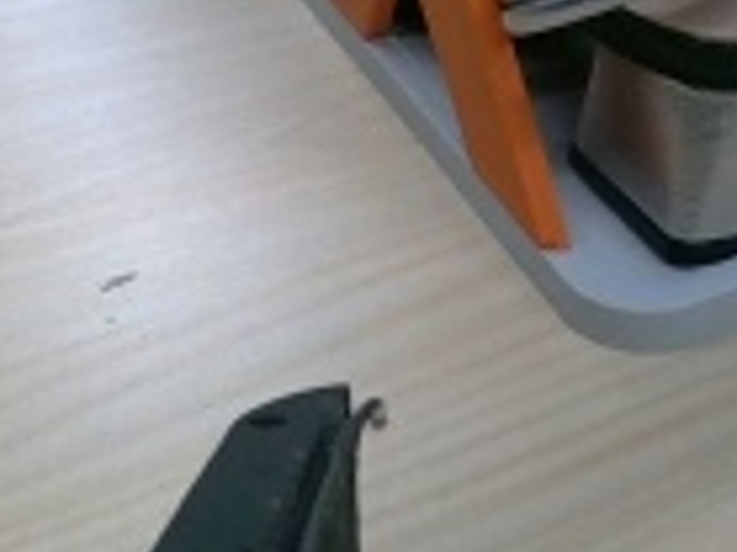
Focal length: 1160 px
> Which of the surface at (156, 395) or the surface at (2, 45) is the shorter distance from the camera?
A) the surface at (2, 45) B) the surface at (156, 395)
B
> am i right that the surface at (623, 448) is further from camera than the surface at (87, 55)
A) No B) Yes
A
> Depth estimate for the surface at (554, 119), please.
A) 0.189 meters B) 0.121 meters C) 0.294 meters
C
